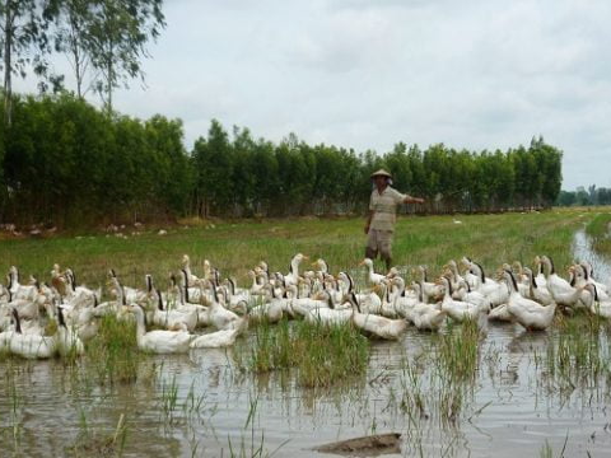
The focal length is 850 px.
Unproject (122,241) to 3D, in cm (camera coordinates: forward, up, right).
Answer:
(3416, -49, -733)

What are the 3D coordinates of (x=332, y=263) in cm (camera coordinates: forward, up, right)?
(2116, -87, 68)

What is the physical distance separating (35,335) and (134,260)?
44.1ft

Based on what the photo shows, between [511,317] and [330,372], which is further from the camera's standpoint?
[511,317]

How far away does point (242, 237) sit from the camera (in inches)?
1498

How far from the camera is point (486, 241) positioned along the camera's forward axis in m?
31.1

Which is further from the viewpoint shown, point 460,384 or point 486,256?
point 486,256

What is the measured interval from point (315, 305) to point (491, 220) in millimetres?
50848

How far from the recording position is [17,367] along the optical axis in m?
9.79

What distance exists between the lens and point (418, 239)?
31154 mm

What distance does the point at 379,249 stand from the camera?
59.8 feet

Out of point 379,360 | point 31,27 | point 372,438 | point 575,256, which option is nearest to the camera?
point 372,438

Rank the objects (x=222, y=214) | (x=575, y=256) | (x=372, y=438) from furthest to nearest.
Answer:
(x=222, y=214), (x=575, y=256), (x=372, y=438)

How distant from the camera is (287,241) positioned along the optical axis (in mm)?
32766

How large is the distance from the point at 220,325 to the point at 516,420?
19.5 feet

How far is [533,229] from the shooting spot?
135ft

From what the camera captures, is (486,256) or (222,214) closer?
(486,256)

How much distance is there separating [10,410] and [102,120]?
37655 mm

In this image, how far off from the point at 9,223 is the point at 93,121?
692 cm

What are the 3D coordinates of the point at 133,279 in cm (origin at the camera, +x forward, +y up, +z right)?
(1869, -110, -379)

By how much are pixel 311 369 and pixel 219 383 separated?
99cm

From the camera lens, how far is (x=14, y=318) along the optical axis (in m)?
10.6

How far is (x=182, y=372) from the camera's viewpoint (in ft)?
30.9
